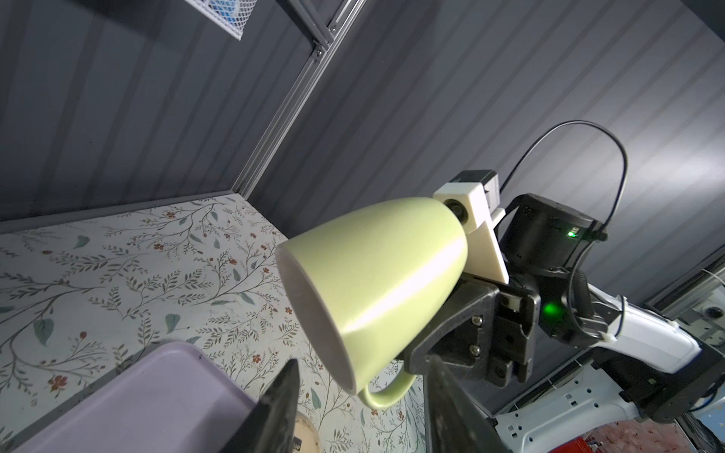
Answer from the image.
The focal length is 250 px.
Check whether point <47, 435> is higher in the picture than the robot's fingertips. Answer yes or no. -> no
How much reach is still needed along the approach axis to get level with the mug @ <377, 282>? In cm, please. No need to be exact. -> about 3 centimetres
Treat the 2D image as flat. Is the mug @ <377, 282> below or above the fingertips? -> above
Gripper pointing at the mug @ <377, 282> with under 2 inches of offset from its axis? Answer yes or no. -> yes
